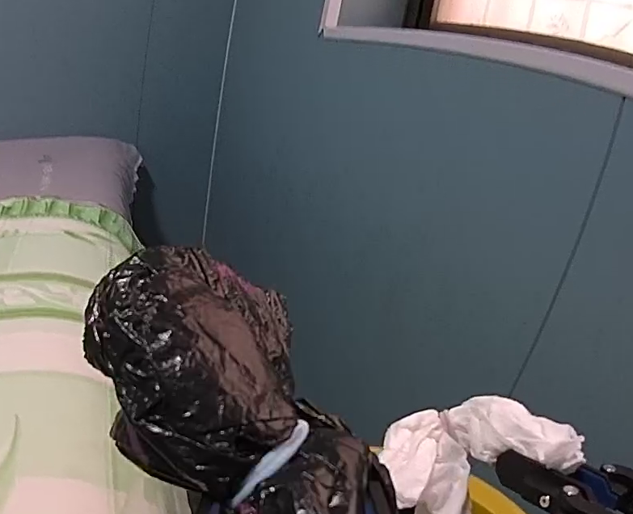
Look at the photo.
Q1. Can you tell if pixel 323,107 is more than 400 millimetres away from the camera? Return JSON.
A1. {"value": true}

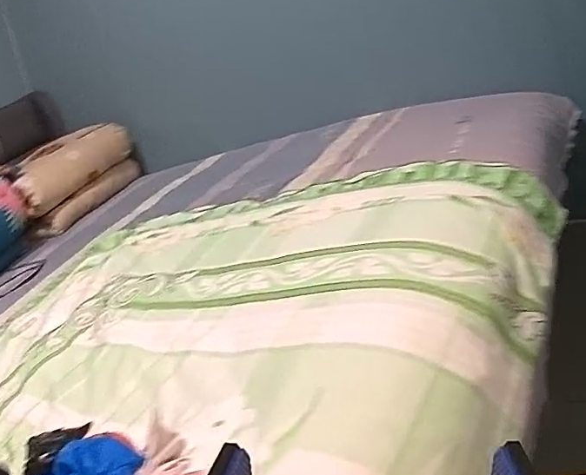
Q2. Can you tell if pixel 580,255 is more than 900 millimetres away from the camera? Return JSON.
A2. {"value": true}

